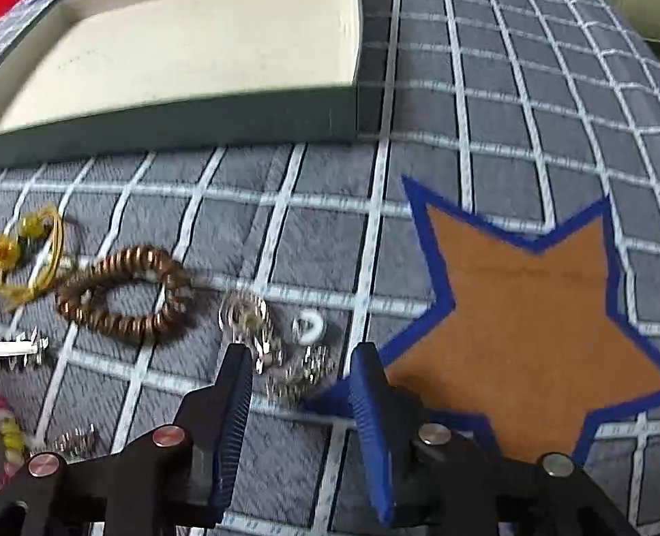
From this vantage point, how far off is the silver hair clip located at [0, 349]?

Around 14.7 cm

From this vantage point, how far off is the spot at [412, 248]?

Around 16.3 cm

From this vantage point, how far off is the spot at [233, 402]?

Around 9.0 cm

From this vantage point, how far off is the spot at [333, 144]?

Around 19.2 cm

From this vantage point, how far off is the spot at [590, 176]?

Around 17.8 cm

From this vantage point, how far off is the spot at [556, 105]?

Around 20.3 cm

